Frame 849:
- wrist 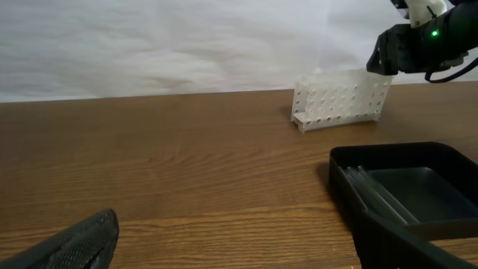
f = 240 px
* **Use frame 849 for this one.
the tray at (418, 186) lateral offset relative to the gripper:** right 10.0 inches
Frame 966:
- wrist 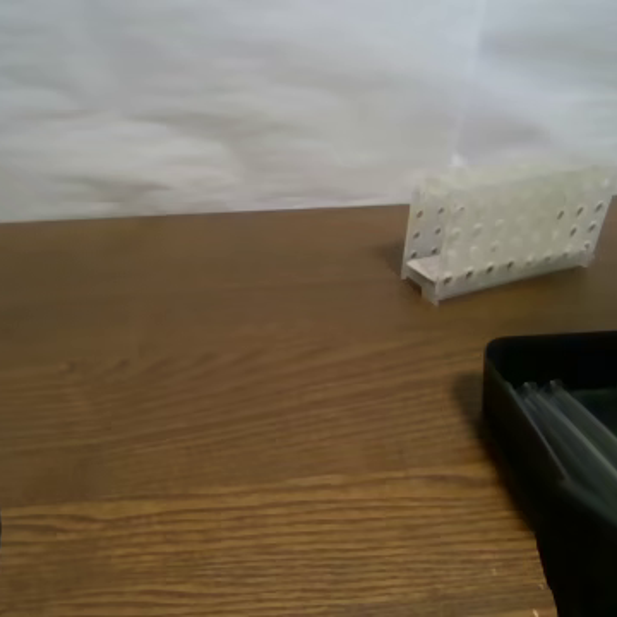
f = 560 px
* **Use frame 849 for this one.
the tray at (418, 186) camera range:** 13.3 inches
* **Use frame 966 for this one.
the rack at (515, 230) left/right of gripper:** right
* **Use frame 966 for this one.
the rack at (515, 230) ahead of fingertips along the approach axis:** 14.3 inches
